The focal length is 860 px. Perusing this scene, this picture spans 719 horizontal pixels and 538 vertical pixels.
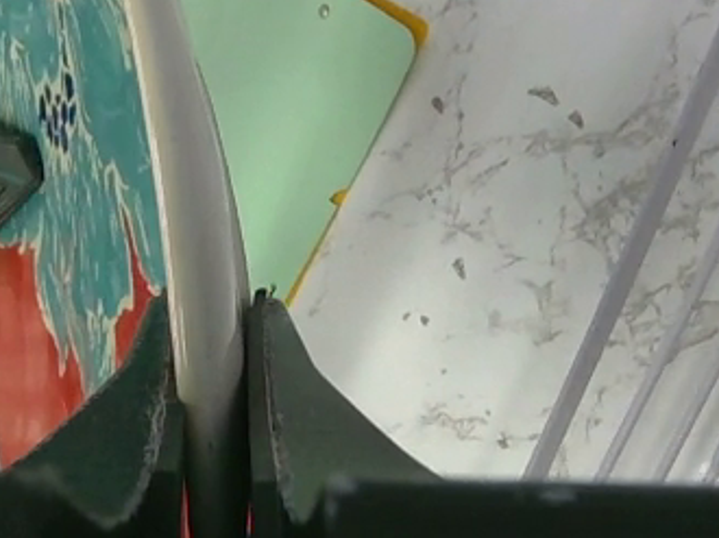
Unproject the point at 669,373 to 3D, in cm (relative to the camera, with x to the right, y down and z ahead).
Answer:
(12.0, 4.0, 35.8)

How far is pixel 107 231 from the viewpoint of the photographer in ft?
0.60

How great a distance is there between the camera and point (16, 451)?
0.838 feet

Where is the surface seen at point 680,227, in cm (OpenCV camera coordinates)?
(12.5, -1.7, 35.7)

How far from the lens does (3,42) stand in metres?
0.23

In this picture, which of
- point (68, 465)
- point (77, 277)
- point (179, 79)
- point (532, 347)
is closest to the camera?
point (68, 465)

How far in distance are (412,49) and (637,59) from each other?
0.12m

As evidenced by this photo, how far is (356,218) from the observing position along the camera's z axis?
480 millimetres

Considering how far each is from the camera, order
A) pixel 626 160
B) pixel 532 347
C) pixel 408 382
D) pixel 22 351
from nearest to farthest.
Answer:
pixel 22 351 < pixel 626 160 < pixel 532 347 < pixel 408 382

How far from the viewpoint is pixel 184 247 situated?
101 millimetres

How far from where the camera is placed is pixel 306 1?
500mm

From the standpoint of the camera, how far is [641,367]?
1.200ft

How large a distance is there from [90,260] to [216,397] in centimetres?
10.8

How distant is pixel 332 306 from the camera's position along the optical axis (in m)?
0.49

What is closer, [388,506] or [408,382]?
[388,506]

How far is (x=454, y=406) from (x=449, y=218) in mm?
91

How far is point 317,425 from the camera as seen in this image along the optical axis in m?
0.09

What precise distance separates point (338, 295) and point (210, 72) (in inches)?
7.49

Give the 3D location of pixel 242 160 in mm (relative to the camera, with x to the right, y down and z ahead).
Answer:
(-75, -70, 542)

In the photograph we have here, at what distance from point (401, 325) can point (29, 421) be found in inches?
9.32

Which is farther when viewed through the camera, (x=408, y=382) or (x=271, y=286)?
(x=271, y=286)

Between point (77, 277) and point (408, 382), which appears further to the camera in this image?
point (408, 382)

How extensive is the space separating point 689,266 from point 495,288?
90 mm
